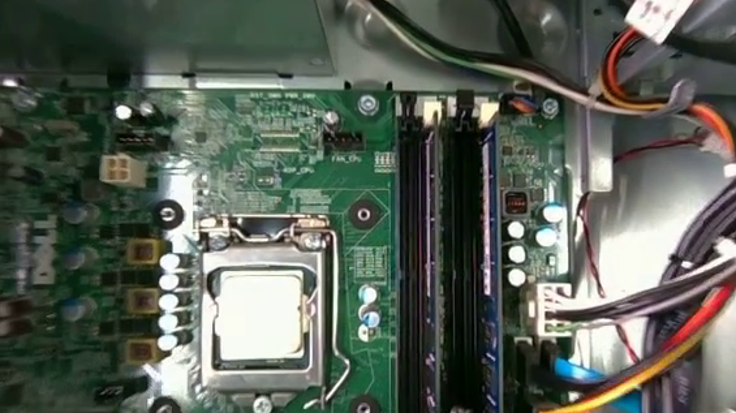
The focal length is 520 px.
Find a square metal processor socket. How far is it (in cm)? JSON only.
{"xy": [259, 323], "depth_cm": 19.1}
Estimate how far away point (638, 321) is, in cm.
20.1
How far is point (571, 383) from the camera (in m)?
0.16
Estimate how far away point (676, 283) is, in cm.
15.3
